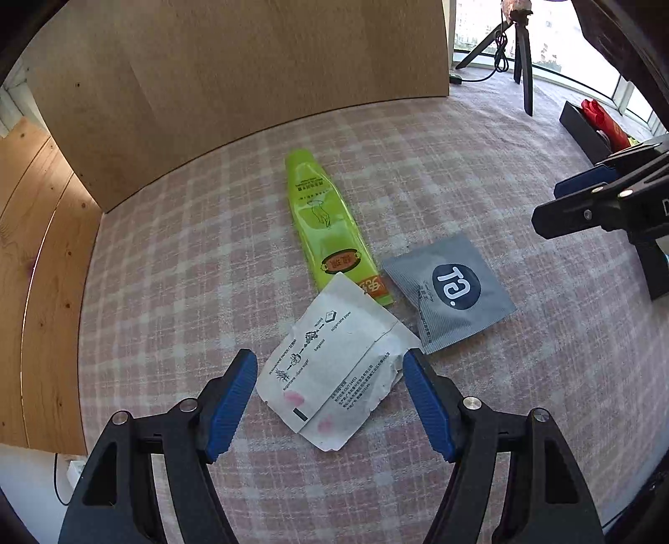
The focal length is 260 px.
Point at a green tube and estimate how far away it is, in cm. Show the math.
Position in the image: (325, 226)
Endpoints: (302, 247), (355, 221)
Span in the image = sqrt((355 - 302)**2 + (247 - 221)**2) = 59 px
Real span ~ 4.3 cm
Depth = focal length * real span / span in the image = 260 * 4.3 / 59 = 18.9 cm
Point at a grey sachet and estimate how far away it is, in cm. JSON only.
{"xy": [450, 292], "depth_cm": 14.9}
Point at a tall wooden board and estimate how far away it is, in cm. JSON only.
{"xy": [251, 67], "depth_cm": 19.8}
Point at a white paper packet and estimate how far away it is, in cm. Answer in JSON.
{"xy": [338, 363], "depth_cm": 14.1}
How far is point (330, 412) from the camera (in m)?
0.134
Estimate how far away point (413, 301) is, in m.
0.154
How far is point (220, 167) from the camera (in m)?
0.257
